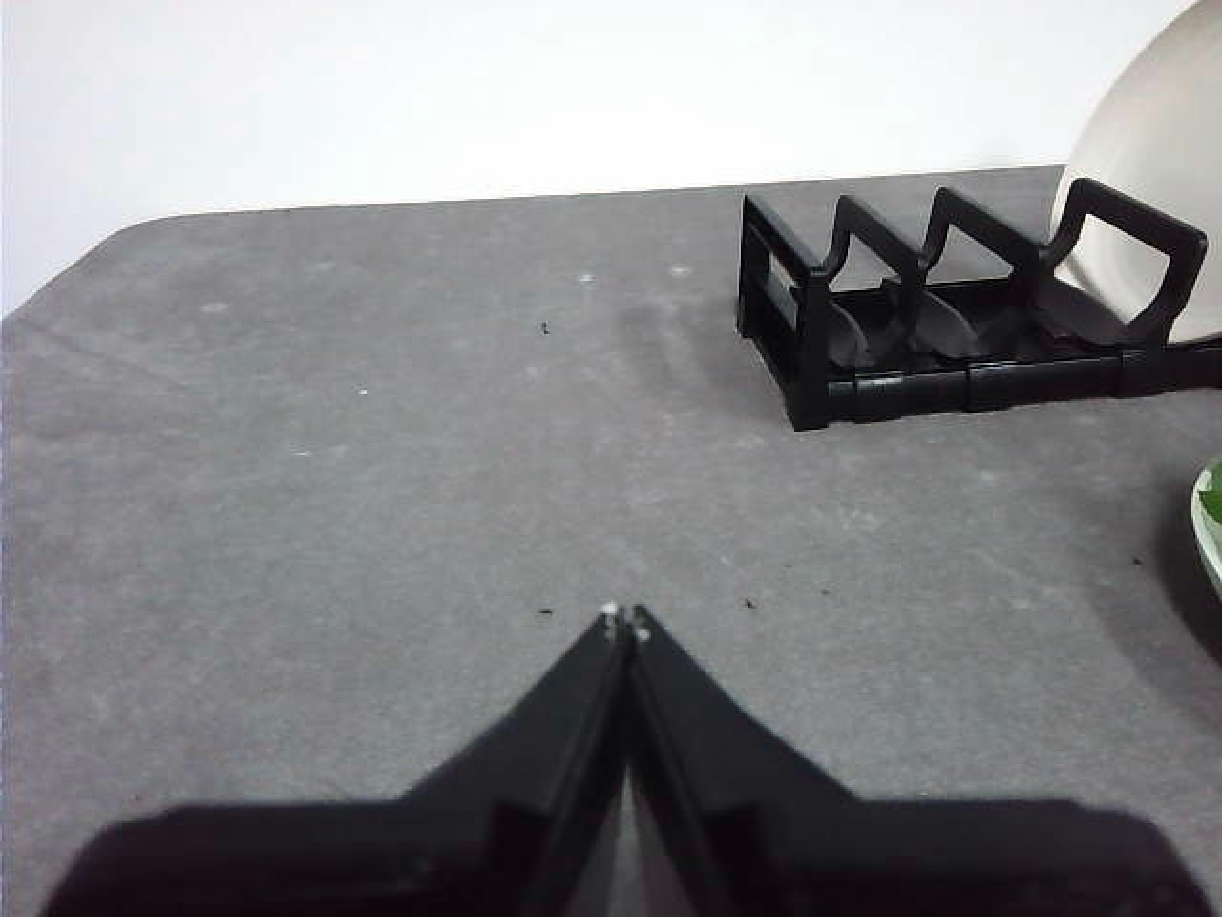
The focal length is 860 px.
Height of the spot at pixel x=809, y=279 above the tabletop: 7 centimetres
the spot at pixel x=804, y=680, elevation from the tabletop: 0 centimetres
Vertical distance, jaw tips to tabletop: 12 centimetres
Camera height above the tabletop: 21 centimetres
